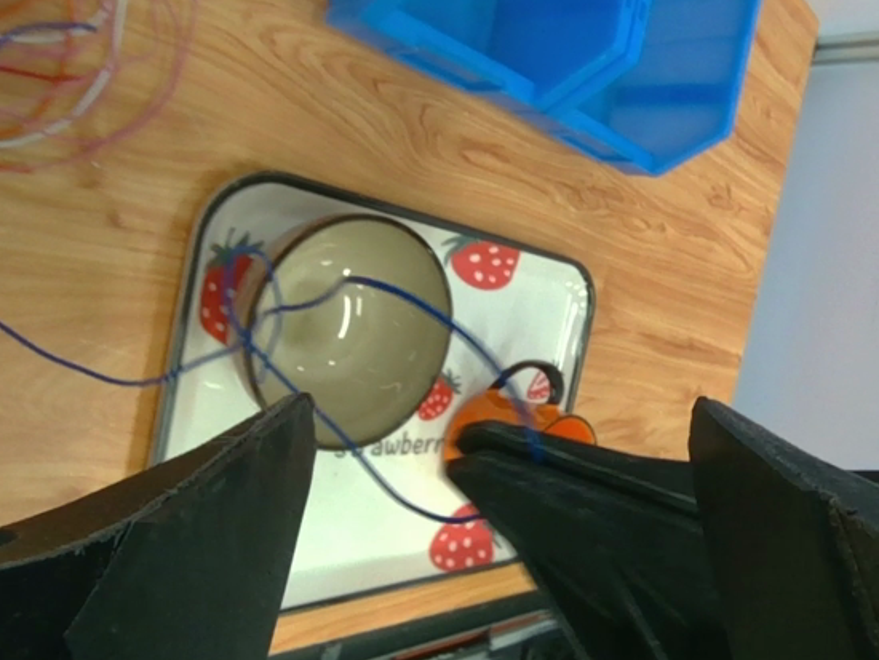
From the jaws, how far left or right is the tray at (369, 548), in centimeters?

Best guess: 9.7 centimeters to the left.

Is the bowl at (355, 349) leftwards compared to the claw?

yes

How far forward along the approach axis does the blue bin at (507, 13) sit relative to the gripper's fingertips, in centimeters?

Approx. 38.8 centimeters.

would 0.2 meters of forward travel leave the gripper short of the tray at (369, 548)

no

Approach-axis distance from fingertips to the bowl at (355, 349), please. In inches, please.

Approx. 7.0 inches.

